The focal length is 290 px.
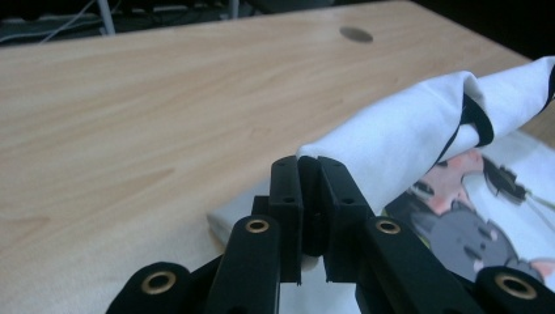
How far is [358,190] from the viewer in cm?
8.0

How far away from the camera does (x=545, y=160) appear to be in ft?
0.848

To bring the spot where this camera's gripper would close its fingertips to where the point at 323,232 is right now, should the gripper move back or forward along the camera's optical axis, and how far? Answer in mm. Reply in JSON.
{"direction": "back", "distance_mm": 30}

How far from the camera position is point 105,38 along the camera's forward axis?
0.289m

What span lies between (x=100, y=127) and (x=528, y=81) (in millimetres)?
335

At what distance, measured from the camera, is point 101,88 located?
23.7 centimetres

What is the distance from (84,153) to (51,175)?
0.023 metres

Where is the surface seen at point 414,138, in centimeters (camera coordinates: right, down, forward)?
(7.1, -1.0, 14.8)

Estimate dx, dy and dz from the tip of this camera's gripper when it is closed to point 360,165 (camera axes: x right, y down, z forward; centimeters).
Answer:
(2.4, -0.4, 0.2)

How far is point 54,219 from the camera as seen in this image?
0.516 ft

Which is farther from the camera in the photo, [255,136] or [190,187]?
[255,136]

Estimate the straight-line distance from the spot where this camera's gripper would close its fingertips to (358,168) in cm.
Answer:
2.3

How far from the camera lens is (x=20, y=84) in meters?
0.225

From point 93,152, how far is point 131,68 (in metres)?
0.106

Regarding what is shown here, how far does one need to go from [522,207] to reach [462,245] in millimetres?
78

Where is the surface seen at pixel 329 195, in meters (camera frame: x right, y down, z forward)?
(0.015, 0.011, 0.080)

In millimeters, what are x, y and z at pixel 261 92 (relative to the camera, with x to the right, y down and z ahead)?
(-16, -62, 270)

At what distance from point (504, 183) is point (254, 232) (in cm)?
25.4

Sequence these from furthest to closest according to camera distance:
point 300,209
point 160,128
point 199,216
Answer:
point 160,128 → point 199,216 → point 300,209

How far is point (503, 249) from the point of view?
0.191 m

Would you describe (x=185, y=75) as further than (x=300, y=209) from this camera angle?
Yes

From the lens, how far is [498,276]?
5.3 cm

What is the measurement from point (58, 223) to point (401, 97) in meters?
0.207

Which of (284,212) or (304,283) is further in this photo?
(304,283)

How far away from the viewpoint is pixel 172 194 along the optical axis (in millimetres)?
180

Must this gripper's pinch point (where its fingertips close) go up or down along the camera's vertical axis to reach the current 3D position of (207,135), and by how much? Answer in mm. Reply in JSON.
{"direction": "up", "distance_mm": 25}

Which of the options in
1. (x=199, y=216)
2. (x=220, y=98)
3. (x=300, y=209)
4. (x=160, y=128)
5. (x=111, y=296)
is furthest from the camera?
(x=220, y=98)
